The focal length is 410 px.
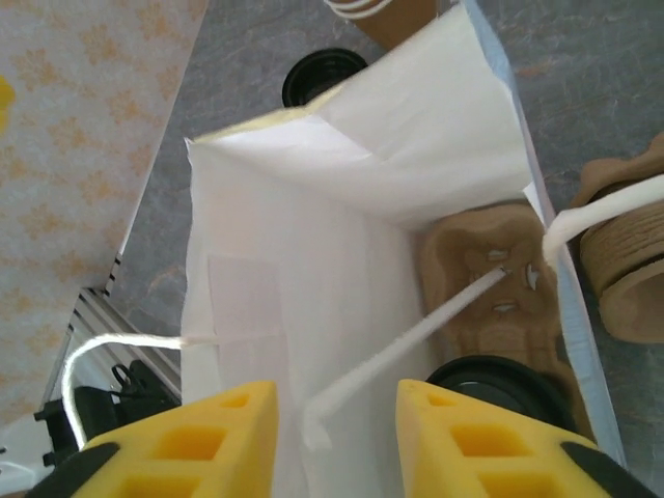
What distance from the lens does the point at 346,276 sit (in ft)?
0.827

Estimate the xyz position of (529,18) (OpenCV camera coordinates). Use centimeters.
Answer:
(17.0, -20.0, 35.3)

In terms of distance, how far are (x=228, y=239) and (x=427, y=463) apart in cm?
12.4

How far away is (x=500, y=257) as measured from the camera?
33.3 centimetres

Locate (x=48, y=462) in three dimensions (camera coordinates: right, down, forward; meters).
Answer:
(-0.283, 0.213, 0.395)

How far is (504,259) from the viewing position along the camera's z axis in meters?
0.332

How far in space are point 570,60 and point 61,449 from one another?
59.5cm

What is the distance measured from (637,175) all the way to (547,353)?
0.127m

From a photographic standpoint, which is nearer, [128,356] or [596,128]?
[596,128]

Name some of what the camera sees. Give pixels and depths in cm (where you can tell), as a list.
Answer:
- thin white strip [415,332]
- takeout coffee [498,379]: 21.3 cm
- paper bag [312,260]: 22.3 cm
- moulded brown pulp carrier [482,265]: 33.9 cm

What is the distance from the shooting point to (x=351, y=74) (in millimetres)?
399

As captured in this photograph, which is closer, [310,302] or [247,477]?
[247,477]

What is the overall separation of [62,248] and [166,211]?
216 mm

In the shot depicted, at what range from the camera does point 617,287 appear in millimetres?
210

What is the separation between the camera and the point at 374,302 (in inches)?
10.84

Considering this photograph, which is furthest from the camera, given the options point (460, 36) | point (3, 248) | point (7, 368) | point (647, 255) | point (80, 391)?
point (7, 368)

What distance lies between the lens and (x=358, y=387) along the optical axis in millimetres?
224

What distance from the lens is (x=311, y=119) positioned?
0.144m
